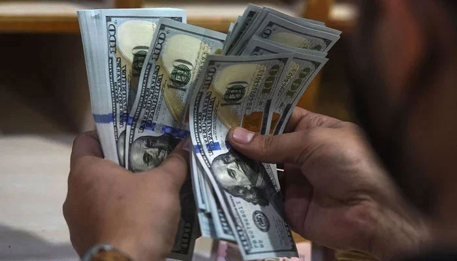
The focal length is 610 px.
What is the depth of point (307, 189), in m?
0.405
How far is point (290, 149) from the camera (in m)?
0.380
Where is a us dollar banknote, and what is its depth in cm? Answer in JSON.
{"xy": [168, 108], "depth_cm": 40.5}
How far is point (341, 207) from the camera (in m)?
0.380
